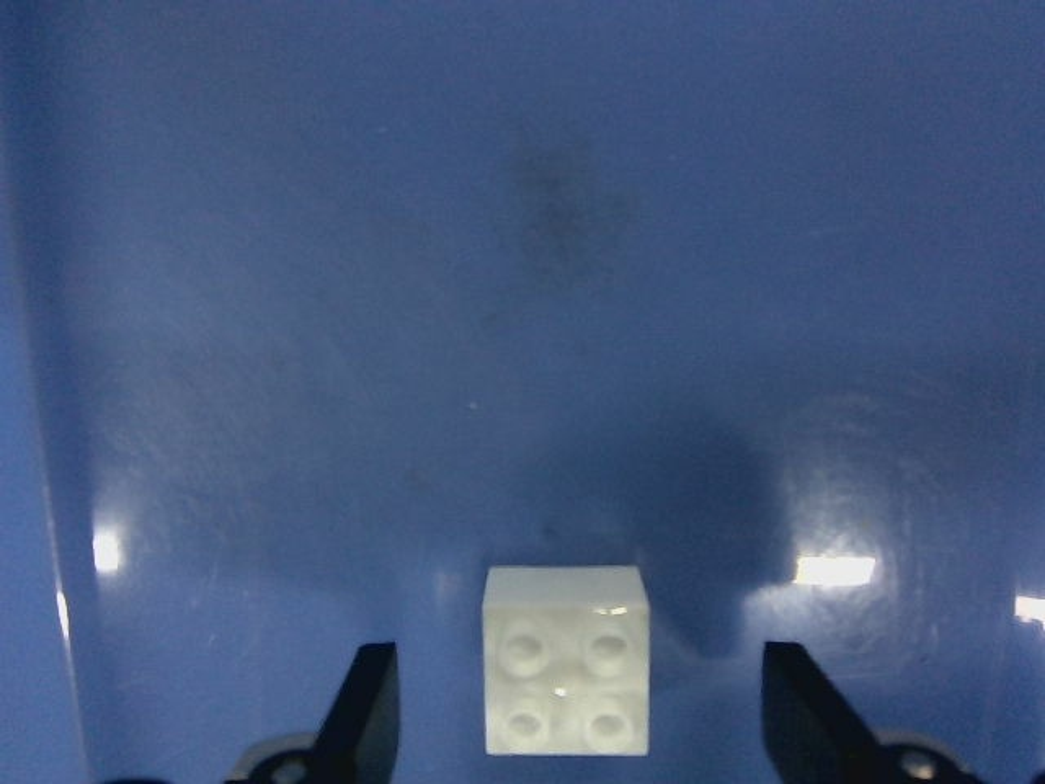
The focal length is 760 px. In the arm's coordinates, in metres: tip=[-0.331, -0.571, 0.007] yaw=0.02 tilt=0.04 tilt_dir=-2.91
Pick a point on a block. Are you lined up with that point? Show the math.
Block: at (567, 662)
Going straight down, the gripper lands at: (585, 666)
Offset right in the image ≈ -0.004 m
Offset up in the image ≈ 0.003 m
Image right, in the arm's axes = (cos(yaw), sin(yaw)) = (cos(0.02), sin(0.02)) = (1.000, 0.020)
Image up, in the arm's axes = (-sin(yaw), cos(yaw)) = (-0.020, 1.000)
Move = offset right × image right + offset up × image up = -0.004 × (1.000, 0.020) + 0.003 × (-0.020, 1.000) = (-0.004, 0.003) m
New position = tip + move = (-0.331, -0.571) + (-0.004, 0.003) = (-0.335, -0.568) m
Length of the move = √((-0.004)² + 0.003²) = 0.005 m
Lined up (within 0.02 m)? 0.005 < 0.02, so yes
